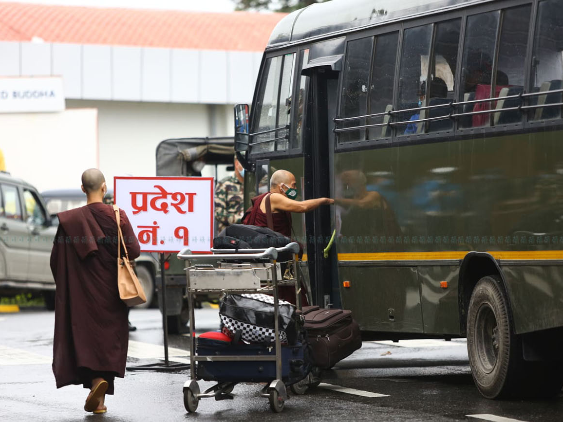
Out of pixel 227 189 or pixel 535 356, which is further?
pixel 227 189

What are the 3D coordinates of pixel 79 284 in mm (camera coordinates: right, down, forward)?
(-1479, 535, 18145)

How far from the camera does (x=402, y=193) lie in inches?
775

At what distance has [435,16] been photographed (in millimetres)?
19256

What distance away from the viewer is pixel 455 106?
18361 millimetres

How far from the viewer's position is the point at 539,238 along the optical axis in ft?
53.4

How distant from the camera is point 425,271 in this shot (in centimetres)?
1930

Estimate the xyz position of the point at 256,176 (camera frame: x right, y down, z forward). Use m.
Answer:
(-0.25, -0.35, 24.90)

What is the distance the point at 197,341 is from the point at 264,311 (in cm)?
55

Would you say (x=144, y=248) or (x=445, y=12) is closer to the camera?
(x=445, y=12)

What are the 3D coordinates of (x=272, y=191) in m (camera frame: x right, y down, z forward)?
(-0.08, -0.17, 21.30)

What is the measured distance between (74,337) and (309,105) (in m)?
5.62

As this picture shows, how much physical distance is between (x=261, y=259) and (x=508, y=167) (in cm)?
192

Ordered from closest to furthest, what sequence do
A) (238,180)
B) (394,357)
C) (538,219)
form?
(538,219), (394,357), (238,180)

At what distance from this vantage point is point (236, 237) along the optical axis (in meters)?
18.9

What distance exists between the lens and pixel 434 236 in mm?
18928

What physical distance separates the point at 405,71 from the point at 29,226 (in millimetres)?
23124

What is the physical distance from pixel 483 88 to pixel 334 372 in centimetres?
549

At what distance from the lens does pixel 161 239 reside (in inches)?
902

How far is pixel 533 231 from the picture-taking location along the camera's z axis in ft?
53.8

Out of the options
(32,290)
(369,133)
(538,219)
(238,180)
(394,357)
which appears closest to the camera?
(538,219)

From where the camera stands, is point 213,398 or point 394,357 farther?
point 394,357

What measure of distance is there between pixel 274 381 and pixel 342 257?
4.53m
